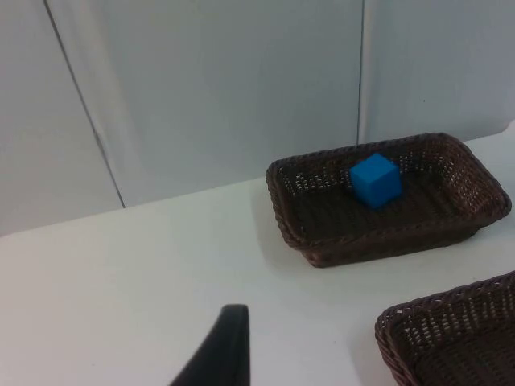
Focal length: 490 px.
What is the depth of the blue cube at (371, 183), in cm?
68.6
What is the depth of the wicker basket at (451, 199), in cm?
65.6
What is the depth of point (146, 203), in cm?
79.6
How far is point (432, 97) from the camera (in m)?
0.80
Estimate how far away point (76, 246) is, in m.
0.74
